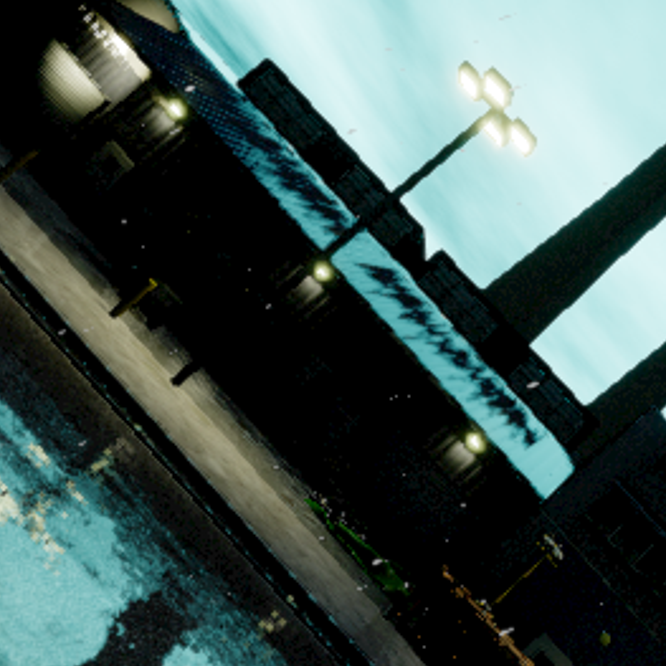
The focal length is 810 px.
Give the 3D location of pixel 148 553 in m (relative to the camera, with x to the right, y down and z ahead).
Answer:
(-2.07, 2.61, 9.72)

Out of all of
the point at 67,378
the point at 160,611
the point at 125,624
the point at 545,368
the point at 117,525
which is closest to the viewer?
the point at 125,624

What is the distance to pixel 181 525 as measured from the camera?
11761 mm

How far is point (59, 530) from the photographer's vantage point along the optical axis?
8.28 m

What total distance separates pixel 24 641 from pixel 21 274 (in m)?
10.2

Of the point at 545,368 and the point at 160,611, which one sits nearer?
the point at 160,611

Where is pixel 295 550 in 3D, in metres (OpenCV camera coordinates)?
(-0.68, 4.20, 15.46)

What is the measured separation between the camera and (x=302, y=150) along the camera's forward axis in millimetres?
40900

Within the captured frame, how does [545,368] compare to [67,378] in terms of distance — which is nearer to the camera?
[67,378]

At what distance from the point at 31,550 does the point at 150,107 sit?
33.6m

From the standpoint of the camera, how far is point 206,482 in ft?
45.9

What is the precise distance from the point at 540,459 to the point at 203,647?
22.5 metres

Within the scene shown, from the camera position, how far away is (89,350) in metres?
14.9

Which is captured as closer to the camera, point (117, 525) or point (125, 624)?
point (125, 624)

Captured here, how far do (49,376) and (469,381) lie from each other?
1992 cm

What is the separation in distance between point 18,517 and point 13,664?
7.33 ft

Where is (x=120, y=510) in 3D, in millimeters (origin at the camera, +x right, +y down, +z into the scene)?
(-2456, 2197, 10220)

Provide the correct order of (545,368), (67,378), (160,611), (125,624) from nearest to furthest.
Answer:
(125,624), (160,611), (67,378), (545,368)

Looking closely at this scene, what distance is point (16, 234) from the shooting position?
720 inches

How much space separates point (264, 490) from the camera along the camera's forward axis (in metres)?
18.2

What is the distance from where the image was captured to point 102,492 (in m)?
10.2

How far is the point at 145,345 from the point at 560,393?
20.5m

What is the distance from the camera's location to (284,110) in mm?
41543
